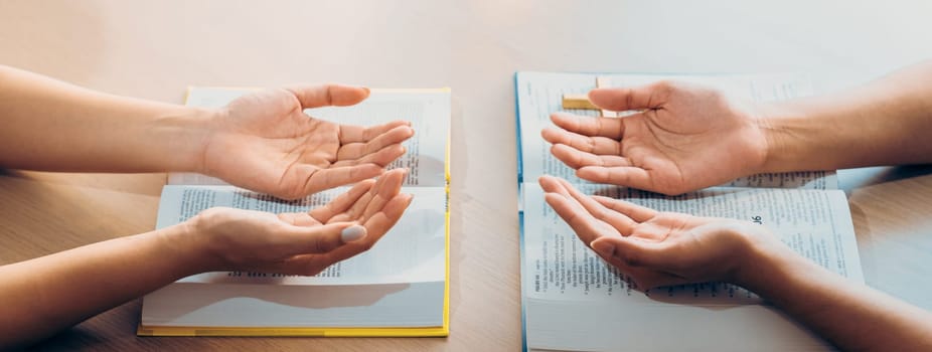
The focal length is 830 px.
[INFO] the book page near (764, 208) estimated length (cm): 25.0
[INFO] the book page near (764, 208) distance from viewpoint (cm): 63.9
